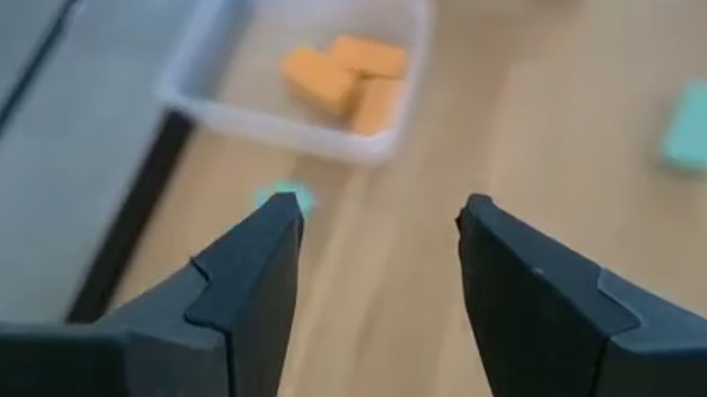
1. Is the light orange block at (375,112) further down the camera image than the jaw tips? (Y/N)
N.
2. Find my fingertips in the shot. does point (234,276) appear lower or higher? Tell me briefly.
Point (234,276) is lower in the shot.
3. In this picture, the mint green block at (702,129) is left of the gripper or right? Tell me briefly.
The mint green block at (702,129)? right.
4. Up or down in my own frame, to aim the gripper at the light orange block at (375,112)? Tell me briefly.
You'd move down.
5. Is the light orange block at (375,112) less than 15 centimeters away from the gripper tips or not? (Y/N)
N.
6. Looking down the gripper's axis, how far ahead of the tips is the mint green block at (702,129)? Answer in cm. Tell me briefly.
The mint green block at (702,129): 24.6 centimeters.
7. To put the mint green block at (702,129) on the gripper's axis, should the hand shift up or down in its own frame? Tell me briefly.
Go down.
